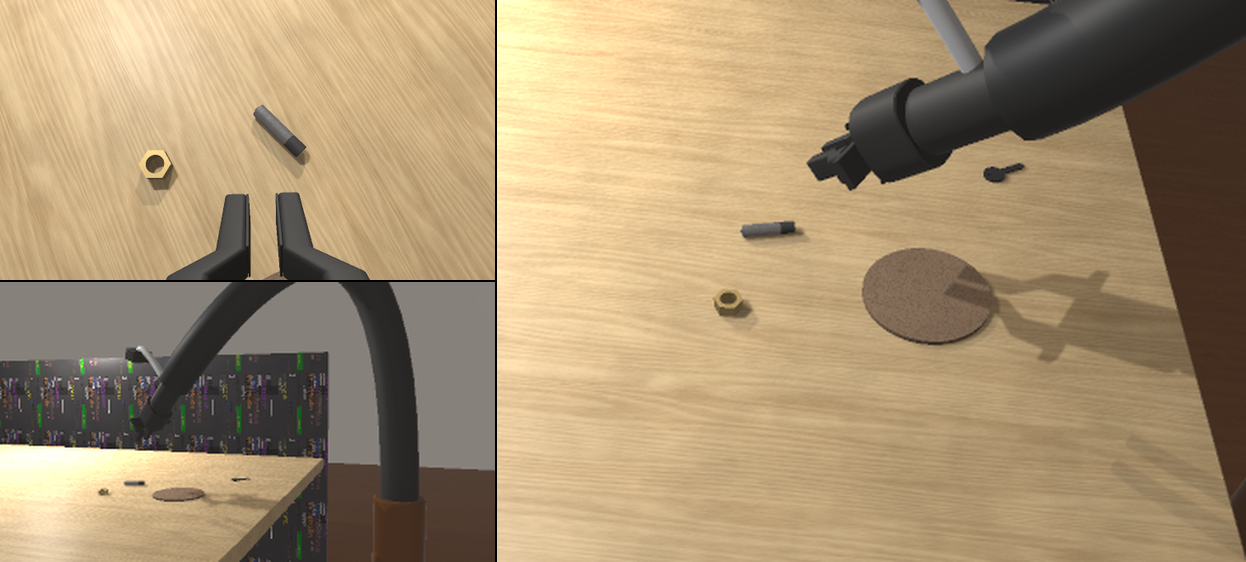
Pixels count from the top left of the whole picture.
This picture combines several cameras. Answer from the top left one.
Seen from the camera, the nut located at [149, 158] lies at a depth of 0.26 meters.
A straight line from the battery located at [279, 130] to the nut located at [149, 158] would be 0.09 meters long.
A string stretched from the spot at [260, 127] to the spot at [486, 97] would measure 0.17 meters.
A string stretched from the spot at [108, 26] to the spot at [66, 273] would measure 0.18 meters.
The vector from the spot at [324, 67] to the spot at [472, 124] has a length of 0.11 meters.
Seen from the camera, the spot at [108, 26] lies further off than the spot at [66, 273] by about 0.04 meters.
